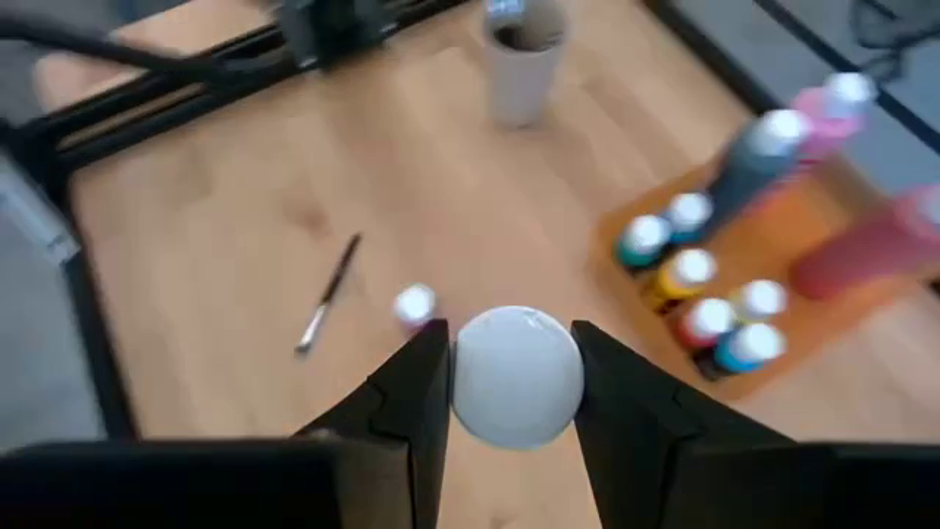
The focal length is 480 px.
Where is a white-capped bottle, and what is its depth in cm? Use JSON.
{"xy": [514, 372], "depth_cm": 9.3}
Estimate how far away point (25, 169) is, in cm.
48.7
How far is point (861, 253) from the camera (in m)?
0.39
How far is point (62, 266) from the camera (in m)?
0.49
